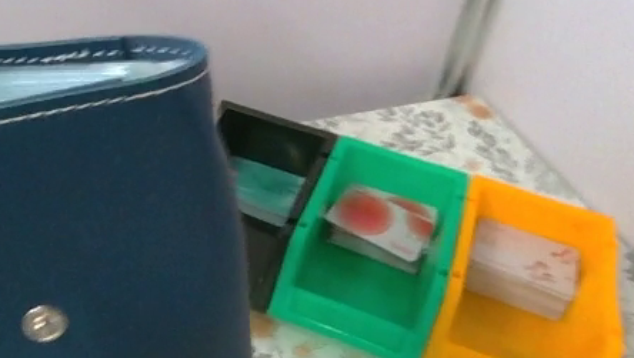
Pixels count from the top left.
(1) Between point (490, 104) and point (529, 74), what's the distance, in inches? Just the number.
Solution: 3.0
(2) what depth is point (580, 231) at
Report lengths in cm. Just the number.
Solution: 56.2
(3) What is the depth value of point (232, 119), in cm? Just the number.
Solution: 59.1
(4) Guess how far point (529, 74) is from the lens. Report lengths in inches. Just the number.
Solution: 28.7
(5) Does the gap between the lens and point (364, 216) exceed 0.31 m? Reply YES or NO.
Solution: YES
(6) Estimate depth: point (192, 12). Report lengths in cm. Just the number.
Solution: 61.2
